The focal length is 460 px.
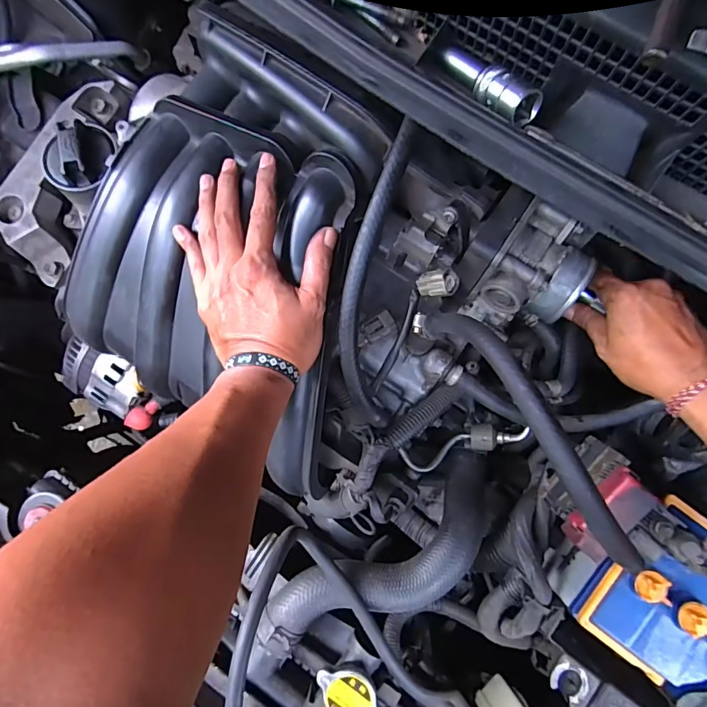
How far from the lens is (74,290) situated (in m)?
0.44

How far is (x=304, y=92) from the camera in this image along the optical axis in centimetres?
35.5

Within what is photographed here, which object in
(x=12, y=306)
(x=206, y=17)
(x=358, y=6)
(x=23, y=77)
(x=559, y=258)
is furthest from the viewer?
(x=12, y=306)

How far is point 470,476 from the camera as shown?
49.6 centimetres

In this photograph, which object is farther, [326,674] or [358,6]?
[326,674]

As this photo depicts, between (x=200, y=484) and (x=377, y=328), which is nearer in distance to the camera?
(x=200, y=484)

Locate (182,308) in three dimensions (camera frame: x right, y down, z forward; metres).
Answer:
(-0.151, -0.039, 0.411)

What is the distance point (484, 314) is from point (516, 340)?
14.7 cm

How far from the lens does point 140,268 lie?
40.7cm

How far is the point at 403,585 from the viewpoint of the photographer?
44.0cm

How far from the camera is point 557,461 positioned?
0.819 ft

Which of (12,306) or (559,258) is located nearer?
(559,258)

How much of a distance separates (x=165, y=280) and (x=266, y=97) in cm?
17.5

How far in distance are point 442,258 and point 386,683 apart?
0.44 meters

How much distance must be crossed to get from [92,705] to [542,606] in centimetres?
37.5

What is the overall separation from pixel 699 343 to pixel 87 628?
39.8 centimetres

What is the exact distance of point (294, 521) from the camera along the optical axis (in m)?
0.64

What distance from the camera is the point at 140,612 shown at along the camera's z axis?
0.517 feet

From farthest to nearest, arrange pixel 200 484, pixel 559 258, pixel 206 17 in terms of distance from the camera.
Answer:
pixel 206 17
pixel 559 258
pixel 200 484

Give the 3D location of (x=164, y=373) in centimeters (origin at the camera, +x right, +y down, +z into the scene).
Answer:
(-17.9, 1.9, 43.9)

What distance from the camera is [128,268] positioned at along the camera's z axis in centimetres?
41.6

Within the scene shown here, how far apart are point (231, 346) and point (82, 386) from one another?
36.2 cm

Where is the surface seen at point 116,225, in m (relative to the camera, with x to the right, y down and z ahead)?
(-0.207, -0.112, 0.406)
